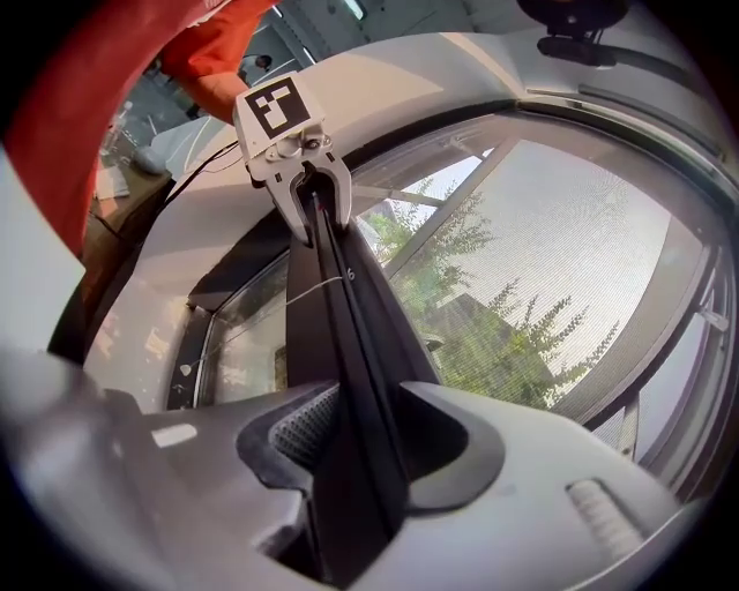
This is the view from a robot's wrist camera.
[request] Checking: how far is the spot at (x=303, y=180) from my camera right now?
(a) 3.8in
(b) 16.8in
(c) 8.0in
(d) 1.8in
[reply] (c) 8.0in
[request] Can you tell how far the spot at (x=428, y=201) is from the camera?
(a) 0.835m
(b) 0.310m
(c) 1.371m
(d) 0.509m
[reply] (d) 0.509m
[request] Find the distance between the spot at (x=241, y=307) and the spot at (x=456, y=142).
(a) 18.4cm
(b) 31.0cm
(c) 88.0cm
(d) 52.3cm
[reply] (c) 88.0cm
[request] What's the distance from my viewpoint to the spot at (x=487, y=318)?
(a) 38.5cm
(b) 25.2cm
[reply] (a) 38.5cm
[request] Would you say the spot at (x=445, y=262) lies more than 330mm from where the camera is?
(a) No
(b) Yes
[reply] (b) Yes
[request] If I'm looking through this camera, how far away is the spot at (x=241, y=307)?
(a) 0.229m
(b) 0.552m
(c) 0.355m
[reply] (b) 0.552m
